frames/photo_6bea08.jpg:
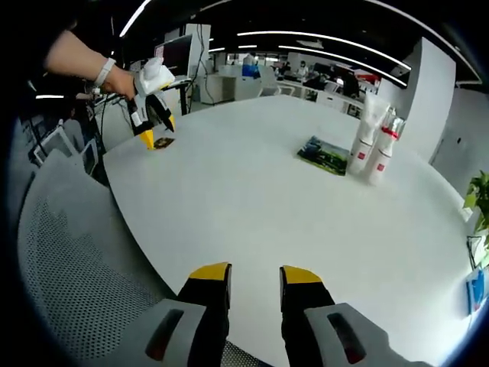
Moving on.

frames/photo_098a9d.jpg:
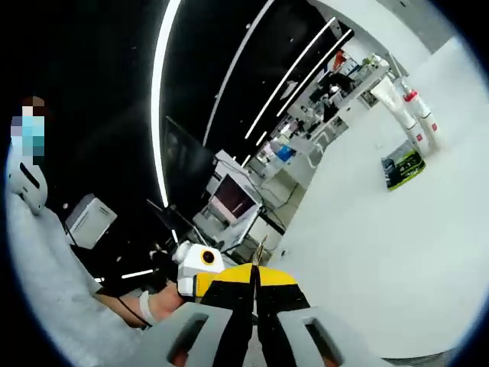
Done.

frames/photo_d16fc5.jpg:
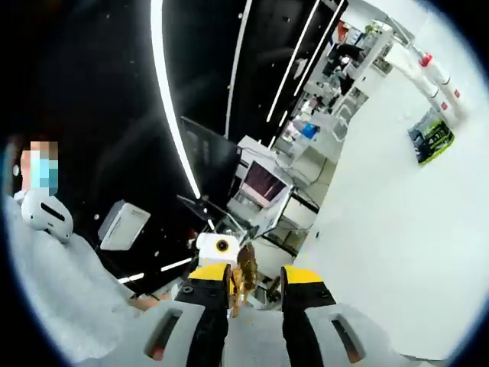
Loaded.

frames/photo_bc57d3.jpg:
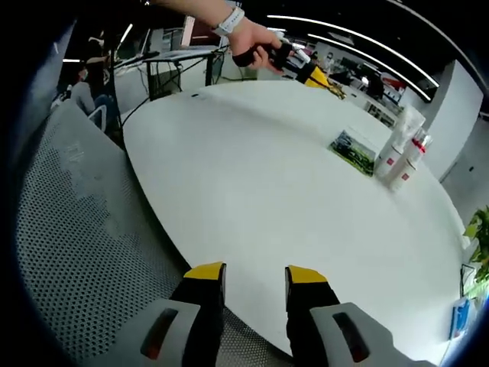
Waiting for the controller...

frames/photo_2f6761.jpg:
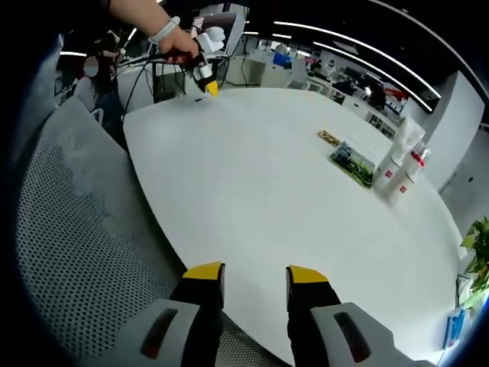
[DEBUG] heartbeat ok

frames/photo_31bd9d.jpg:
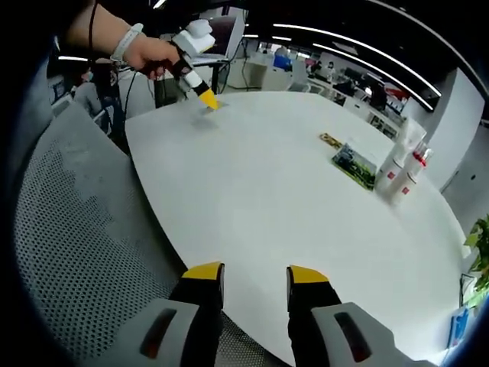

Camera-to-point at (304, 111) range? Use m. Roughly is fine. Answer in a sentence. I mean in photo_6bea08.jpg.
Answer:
The camera is separated from the point at (304, 111) by 0.7 m.
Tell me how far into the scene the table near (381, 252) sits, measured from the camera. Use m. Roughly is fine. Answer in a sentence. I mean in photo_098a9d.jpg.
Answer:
In camera coordinates, the table near (381, 252) has a depth of 0.2 m.
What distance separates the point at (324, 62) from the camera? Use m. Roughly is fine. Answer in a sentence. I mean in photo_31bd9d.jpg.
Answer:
From where the picture was taken, the point at (324, 62) is about 3.7 m away.
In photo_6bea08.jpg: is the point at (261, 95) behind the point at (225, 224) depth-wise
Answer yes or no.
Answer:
Yes.
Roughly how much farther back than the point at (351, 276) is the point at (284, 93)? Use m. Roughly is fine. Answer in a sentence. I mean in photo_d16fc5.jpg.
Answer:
With the point at (351, 276) set to zero depth, the point at (284, 93) sits at 4.6 m.
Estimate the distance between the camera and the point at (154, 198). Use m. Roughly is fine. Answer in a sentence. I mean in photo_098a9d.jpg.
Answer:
The distance between the lens and the point at (154, 198) is 3.3 m.
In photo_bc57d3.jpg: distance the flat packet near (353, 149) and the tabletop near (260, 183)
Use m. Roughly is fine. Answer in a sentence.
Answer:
The tabletop near (260, 183) lies at a distance from the flat packet near (353, 149) of about 0.3 m.
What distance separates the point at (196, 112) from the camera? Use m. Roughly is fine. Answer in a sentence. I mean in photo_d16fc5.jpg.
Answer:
From where the picture was taken, the point at (196, 112) is about 2.6 m away.
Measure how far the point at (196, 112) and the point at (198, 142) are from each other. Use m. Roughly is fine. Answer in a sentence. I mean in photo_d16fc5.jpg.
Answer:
The estimated distance from the point at (198, 142) to the point at (196, 112) is 2.3 m.
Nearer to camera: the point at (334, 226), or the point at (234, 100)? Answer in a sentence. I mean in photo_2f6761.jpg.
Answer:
When the point at (334, 226) and the point at (234, 100) are compared by distance to the camera, the closer is the point at (334, 226).
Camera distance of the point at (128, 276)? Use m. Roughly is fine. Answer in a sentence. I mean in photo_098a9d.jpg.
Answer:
Seen from the camera, the point at (128, 276) lies at a depth of 3.2 m.
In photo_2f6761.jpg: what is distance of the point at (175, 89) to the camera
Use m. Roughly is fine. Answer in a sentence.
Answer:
The estimated depth of the point at (175, 89) from the camera is 1.5 m.
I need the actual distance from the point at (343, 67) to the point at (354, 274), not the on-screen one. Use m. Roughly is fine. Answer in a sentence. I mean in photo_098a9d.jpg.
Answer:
The vector from the point at (343, 67) to the point at (354, 274) has a length of 6.0 m.
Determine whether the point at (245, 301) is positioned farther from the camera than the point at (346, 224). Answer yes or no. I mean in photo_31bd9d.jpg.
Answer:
No.
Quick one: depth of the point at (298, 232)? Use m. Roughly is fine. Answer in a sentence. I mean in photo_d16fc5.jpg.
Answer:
The distance from the camera to the point at (298, 232) is 2.1 m.
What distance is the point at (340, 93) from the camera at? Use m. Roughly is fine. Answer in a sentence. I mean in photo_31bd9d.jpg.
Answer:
The depth at the point at (340, 93) is 1.8 m.
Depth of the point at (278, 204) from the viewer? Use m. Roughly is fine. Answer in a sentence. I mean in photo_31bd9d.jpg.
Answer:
The estimated depth of the point at (278, 204) from the camera is 0.2 m.
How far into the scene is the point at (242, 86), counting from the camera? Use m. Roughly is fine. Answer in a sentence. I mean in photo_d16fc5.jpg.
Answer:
The camera is separated from the point at (242, 86) by 3.0 m.
